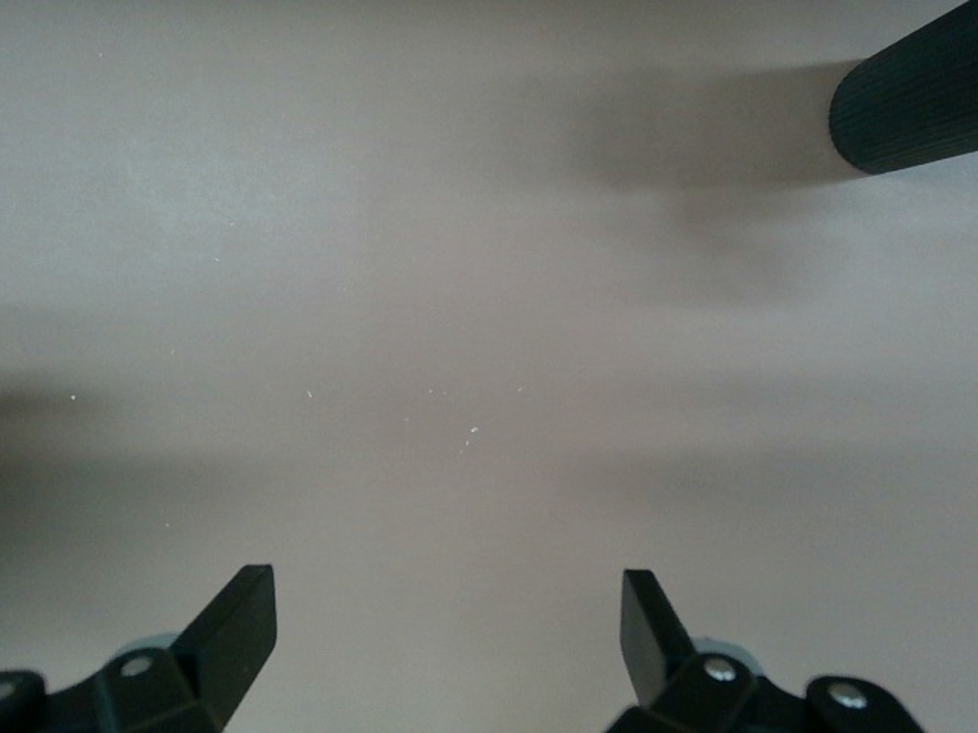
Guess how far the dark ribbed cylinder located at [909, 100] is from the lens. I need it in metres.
0.394
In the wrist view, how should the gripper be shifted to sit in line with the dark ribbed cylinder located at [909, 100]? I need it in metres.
0.294 to the right, 0.212 up
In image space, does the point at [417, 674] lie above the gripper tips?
no
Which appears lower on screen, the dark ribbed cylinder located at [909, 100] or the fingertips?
the fingertips
